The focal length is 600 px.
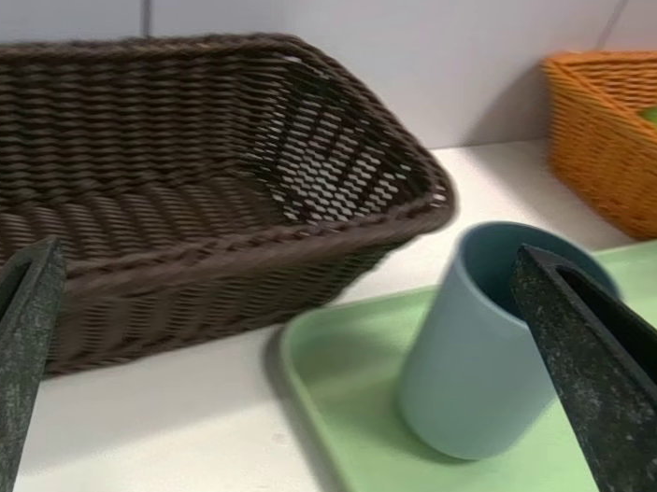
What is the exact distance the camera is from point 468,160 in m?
0.56

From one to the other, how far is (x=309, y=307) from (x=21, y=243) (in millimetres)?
179

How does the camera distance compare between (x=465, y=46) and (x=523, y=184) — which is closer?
(x=465, y=46)

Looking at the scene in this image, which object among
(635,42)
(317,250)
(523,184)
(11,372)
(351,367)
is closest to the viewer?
(11,372)

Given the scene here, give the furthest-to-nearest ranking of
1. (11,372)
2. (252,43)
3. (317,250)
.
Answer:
(252,43)
(317,250)
(11,372)

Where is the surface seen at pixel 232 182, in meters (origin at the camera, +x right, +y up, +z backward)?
(-0.071, 0.046, -0.435)

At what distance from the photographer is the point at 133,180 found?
40.0cm

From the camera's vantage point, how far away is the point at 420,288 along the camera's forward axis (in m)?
0.39

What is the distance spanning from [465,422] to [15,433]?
9.27 inches

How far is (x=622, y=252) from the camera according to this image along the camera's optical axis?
1.566 ft

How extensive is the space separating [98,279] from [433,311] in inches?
5.87

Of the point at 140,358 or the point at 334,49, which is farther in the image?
the point at 334,49

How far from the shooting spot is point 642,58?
1.948 feet

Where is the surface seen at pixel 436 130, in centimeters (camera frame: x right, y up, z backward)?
(9.1, 10.0, -55.0)

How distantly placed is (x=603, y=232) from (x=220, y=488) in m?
0.38

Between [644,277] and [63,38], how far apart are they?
1.412 feet

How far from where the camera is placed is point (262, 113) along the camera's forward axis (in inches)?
16.84

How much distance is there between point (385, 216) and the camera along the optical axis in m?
0.29

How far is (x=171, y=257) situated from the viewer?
9.33 inches

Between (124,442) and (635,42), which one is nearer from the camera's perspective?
(124,442)

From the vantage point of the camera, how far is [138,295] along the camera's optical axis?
0.777 ft

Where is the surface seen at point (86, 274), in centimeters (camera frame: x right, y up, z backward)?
(-9.3, -1.1, -22.0)

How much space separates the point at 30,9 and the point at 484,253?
0.28 m
